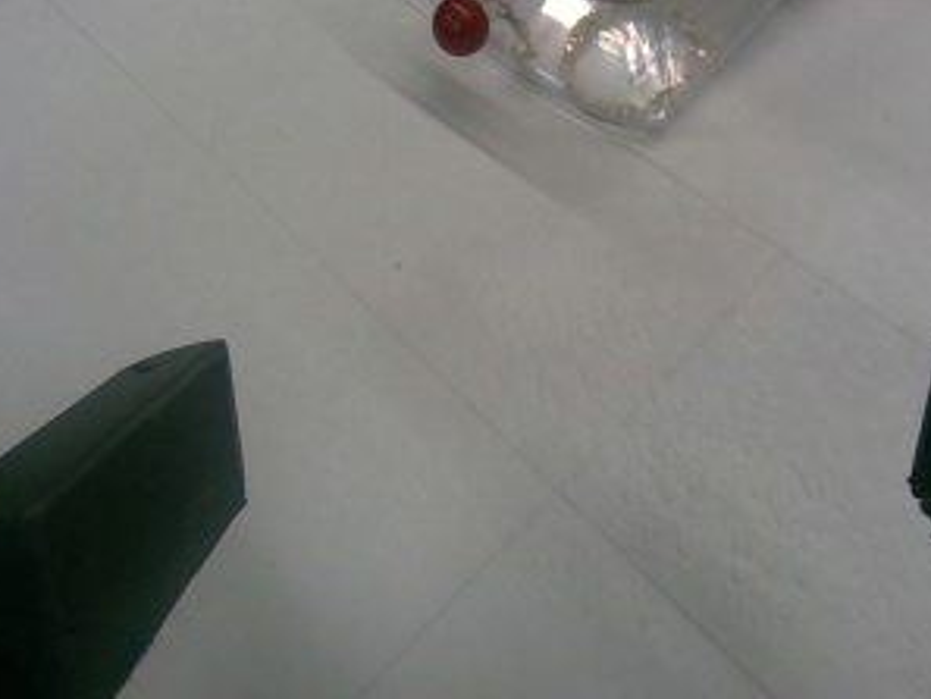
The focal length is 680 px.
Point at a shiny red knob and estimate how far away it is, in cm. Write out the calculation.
Pixel: (462, 23)
Opposite edges: (434, 25), (487, 25)
Span in pixels = 487 − 434 = 53 px
Real span ≈ 1.6 cm
Distance = focal length × real span / span in pixels = 680 × 1.6 / 53 = 20.5 cm
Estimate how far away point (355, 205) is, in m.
0.212
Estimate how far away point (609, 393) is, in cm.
17.7
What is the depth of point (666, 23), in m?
0.232
